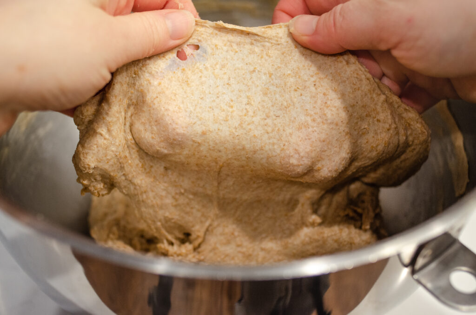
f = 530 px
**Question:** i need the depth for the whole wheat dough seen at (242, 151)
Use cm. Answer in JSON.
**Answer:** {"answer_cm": 25.5}

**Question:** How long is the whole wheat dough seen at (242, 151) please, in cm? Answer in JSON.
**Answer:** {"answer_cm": 17.5}

